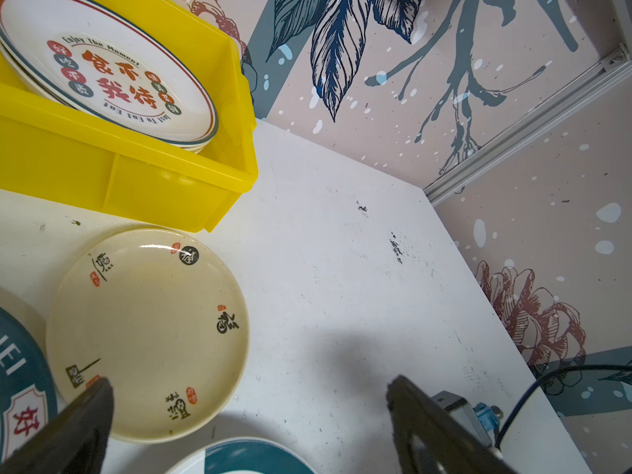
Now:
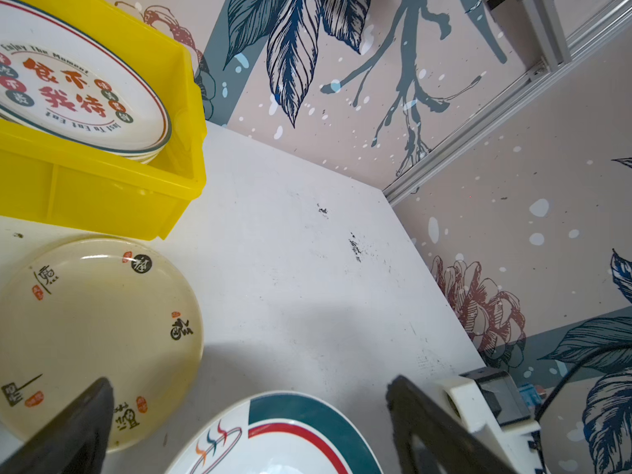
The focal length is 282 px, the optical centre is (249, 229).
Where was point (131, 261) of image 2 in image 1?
[179, 252]
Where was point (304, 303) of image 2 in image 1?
[345, 303]
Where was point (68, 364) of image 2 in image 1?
[123, 351]
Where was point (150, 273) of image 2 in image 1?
[197, 265]
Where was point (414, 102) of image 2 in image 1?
[466, 95]
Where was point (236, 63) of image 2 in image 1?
[279, 54]
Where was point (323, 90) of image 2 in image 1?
[367, 82]
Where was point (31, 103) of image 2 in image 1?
[91, 94]
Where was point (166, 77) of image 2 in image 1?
[211, 69]
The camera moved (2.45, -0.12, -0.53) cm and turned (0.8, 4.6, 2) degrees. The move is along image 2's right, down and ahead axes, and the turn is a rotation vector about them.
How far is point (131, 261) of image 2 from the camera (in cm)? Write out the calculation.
Same point in image 1: (179, 252)
Lens distortion: small
With the camera's turn undone = (179, 252) rotated by (-0.8, -4.6, -2) degrees = (155, 259)
Disparity in x = 155 - 131 = 24 px
Pixels from centre = 155 - 249 = -94 px
Depth = (focal length * move right - pixels from centre * move ahead) / disparity = (282 * 2.45 - (-94) * (-0.53)) / 24 = (690.9 - 49.82) / 24 = 641.08 / 24 = 26.7 cm
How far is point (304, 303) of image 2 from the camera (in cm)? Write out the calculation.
Same point in image 1: (345, 303)
Lens distortion: small
With the camera's turn undone = (345, 303) rotated by (-0.8, -4.6, -2) degrees = (323, 302)
Disparity in x = 323 - 304 = 19 px
Pixels from centre = 323 - 249 = 74 px
Depth = (focal length * move right - pixels from centre * move ahead) / disparity = (282 * 2.45 - 74 * (-0.53)) / 19 = (690.9 - (-39.22)) / 19 = 730.12 / 19 = 38.4 cm
